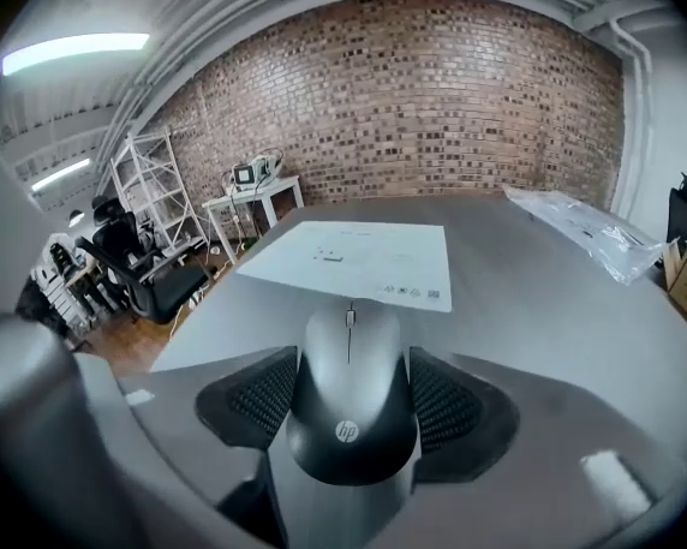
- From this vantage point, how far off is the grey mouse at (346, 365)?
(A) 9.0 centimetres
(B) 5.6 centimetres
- (A) 9.0 centimetres
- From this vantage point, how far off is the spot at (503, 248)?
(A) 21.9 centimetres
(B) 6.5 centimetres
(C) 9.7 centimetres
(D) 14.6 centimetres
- (A) 21.9 centimetres
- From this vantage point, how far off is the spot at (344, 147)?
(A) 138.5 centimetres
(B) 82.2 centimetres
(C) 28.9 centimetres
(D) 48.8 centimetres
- (A) 138.5 centimetres
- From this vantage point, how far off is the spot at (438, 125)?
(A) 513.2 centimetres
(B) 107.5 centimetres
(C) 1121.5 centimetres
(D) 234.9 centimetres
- (B) 107.5 centimetres
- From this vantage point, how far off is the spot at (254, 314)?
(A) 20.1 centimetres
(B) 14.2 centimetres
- (A) 20.1 centimetres
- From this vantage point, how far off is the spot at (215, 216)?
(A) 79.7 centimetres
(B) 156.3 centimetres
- (B) 156.3 centimetres
